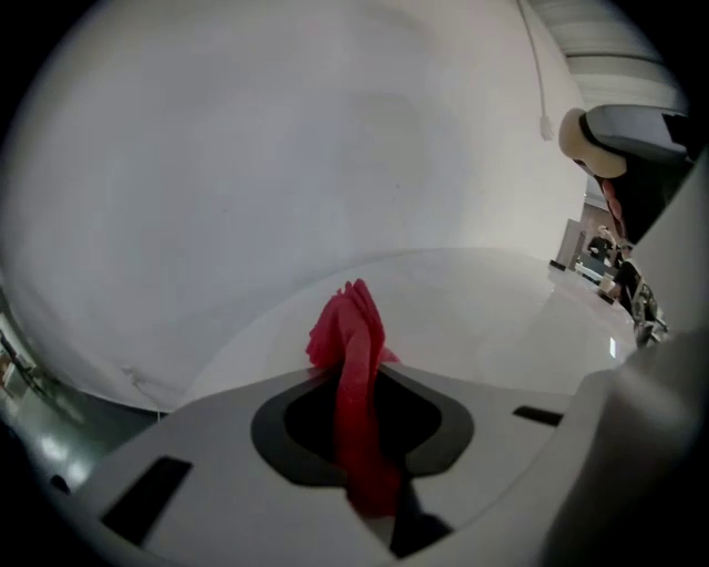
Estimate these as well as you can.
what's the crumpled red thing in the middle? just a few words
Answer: a piece of cloth
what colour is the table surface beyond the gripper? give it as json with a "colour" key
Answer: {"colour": "white"}
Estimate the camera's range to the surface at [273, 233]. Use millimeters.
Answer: Somewhere near 279 mm.
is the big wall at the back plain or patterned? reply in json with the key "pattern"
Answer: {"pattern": "plain"}
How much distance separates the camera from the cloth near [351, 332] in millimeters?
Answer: Somewhere near 97 mm.
